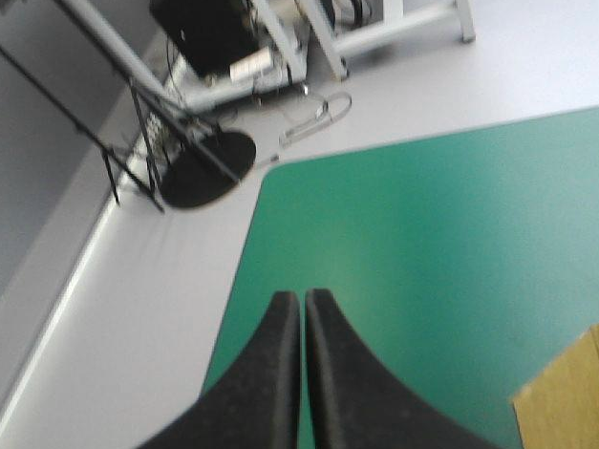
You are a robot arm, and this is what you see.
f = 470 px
the spot at pixel (517,272) distance from lens (centimetres) = 47
camera proximity the spot at pixel (267,314) vs the spot at pixel (413,423) = spot at pixel (413,423)
depth to the spot at pixel (344,375) (centimetres) = 8
viewer distance to the spot at pixel (338,362) (centimetres) = 8
the spot at pixel (273,290) vs the spot at pixel (515,437) depth delta (centimetres) = 19
straight-line distance the spot at pixel (413,423) to the spot at pixel (338,362) (centimetres) = 2
line length the spot at pixel (517,272) to the spot at pixel (344,375) (centimetres) = 44
real distance the spot at pixel (515,437) to the spot at pixel (267,314) (centimetres) = 37
